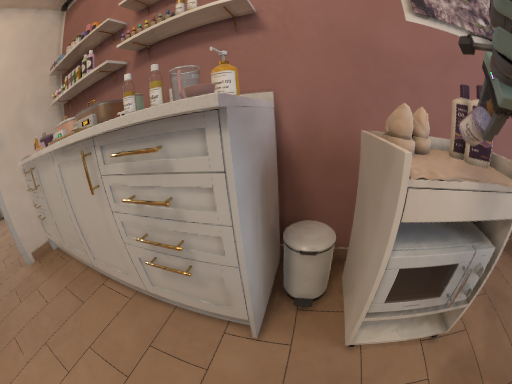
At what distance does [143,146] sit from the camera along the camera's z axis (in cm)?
51.7

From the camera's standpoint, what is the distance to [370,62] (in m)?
0.728

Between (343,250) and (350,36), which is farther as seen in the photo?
(343,250)

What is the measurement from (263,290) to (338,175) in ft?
2.144

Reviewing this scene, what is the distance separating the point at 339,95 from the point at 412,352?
1.201 meters

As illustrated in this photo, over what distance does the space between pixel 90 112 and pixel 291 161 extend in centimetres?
107.3

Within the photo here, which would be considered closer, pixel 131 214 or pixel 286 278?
pixel 131 214

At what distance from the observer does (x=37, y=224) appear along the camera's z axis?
3.845 feet

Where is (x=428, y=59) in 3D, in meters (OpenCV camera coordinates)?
(0.849, -0.652, 0.615)

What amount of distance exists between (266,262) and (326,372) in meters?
0.543

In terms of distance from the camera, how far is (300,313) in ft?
2.776

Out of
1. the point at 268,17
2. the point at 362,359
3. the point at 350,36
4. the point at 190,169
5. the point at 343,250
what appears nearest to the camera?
the point at 190,169

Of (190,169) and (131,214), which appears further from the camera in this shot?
(131,214)

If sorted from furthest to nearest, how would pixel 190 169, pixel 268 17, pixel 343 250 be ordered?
1. pixel 343 250
2. pixel 268 17
3. pixel 190 169

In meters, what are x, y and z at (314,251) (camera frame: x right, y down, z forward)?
(0.231, 0.235, 0.774)

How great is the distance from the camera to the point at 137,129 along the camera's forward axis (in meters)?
0.493

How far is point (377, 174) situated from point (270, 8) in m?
0.919

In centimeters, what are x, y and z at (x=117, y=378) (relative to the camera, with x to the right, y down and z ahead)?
(-58.5, 78.8, 47.4)

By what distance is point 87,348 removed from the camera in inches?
22.18

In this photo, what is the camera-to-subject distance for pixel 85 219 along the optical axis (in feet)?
2.570

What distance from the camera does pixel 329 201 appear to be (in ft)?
3.432

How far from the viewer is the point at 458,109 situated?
41.5 cm

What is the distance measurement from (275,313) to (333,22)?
1406 mm
